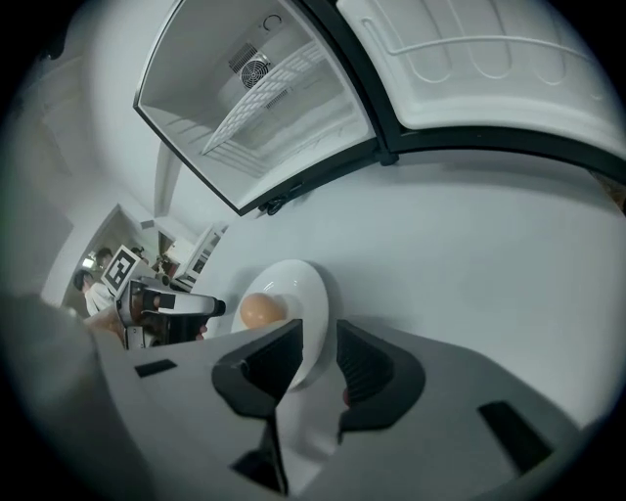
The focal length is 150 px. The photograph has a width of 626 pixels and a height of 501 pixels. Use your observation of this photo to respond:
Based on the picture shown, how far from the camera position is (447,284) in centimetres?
8.7

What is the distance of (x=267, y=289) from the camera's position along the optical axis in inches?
7.47

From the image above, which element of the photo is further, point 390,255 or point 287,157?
point 287,157

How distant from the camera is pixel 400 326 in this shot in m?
0.092

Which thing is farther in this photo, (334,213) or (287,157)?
(287,157)

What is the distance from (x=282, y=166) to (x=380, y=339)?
1.325 feet

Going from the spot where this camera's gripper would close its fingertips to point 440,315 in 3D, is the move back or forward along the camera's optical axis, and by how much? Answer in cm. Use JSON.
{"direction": "back", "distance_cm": 2.7}

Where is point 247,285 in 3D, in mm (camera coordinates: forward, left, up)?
(246, 124, -64)

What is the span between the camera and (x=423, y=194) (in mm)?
141

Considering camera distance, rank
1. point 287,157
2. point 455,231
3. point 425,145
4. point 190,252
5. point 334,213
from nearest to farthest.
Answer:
point 455,231 → point 425,145 → point 334,213 → point 287,157 → point 190,252

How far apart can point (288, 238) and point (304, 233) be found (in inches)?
1.50

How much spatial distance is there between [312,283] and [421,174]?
19.1cm

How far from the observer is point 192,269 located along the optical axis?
42.91 inches

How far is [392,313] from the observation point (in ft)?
0.330

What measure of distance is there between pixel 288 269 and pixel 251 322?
7.4 cm

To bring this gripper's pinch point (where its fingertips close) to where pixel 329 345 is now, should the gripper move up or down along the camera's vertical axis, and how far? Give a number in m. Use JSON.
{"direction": "down", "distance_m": 0.030}

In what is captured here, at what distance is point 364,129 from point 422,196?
0.471ft

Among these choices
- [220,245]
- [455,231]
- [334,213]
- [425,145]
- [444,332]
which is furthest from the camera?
[220,245]

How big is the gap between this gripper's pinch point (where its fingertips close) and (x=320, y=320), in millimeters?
20

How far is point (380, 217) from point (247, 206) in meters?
0.345

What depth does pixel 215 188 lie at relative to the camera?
12.88 inches

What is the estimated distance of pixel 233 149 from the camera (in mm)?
362

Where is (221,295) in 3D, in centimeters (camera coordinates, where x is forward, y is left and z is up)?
(28.8, 21.3, -10.2)

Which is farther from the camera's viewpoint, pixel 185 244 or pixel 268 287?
pixel 185 244

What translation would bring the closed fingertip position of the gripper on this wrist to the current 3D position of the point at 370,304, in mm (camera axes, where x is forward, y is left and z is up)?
(9, -51, 7)

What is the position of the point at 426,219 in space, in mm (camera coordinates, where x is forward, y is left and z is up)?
(123, -106, 29)

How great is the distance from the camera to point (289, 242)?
0.246m
